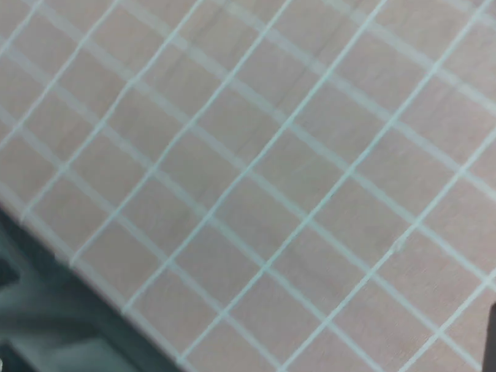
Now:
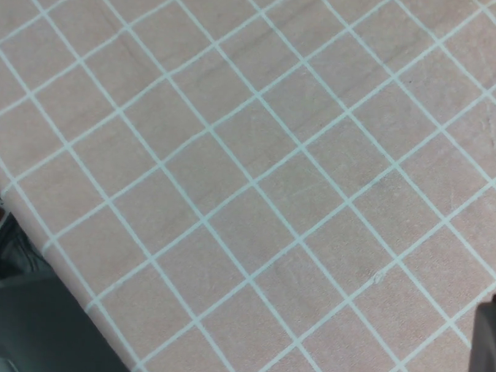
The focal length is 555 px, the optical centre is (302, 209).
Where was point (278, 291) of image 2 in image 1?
[295, 276]
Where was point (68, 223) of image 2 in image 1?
[84, 241]
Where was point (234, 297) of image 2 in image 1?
[253, 289]
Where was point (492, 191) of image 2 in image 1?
out of view
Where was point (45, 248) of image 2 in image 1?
[71, 264]
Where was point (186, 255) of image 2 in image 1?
[199, 254]
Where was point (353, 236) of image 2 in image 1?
[363, 204]
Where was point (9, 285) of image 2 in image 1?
hidden
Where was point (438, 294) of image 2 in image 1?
[465, 253]
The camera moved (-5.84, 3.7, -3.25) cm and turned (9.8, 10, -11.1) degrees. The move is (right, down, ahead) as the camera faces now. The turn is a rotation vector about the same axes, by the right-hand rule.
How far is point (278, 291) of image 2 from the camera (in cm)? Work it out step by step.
Same point in image 1: (295, 276)
Lens distortion: small
Without the rotation = (295, 276) rotated by (-9.8, -10, 11.1) degrees = (172, 365)
Shift in x = 172 - 278 = -106 px
Pixels from centre = 172 - 302 = -130 px
Depth = (focal length * move right - pixels from centre * move ahead) / shift = (555 * (-5.84) - (-130) * (-3.25)) / (-106) = (-3241.2 - 422.5) / (-106) = -3663.7 / (-106) = 34.6 cm
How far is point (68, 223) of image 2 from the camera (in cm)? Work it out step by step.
Same point in image 1: (84, 241)
Lens distortion: small
Without the rotation = (84, 241) rotated by (-9.8, -10, 11.1) degrees = (-55, 287)
Shift in x = -55 - 68 = -123 px
Pixels from centre = -55 - 302 = -357 px
Depth = (focal length * move right - pixels from centre * move ahead) / shift = (555 * (-5.84) - (-357) * (-3.25)) / (-123) = (-3241.2 - 1160.25) / (-123) = -4401.45 / (-123) = 35.8 cm
